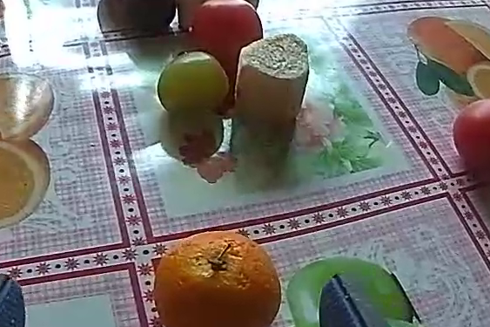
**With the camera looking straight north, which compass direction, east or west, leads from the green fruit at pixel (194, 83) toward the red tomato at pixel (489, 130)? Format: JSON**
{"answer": "east"}

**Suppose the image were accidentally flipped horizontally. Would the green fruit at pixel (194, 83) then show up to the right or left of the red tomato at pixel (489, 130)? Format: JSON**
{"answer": "right"}

